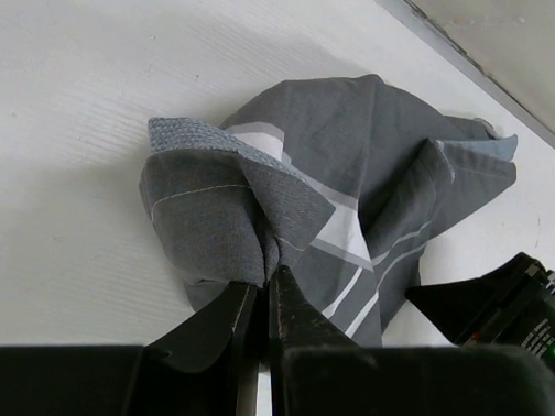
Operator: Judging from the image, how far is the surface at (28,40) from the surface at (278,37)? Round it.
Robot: Roughly 7 in.
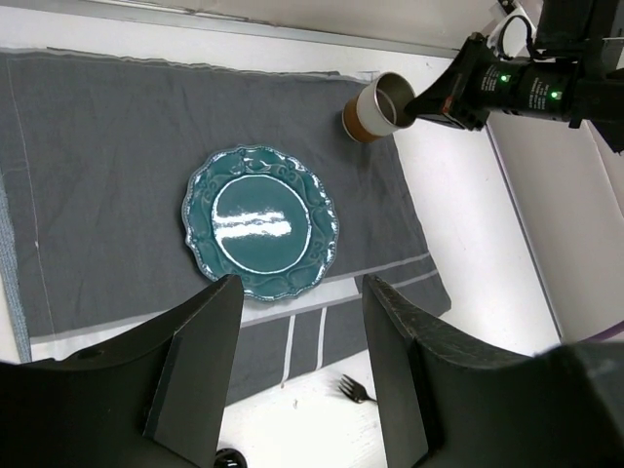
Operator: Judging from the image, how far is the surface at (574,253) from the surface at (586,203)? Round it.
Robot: Roughly 4 in.
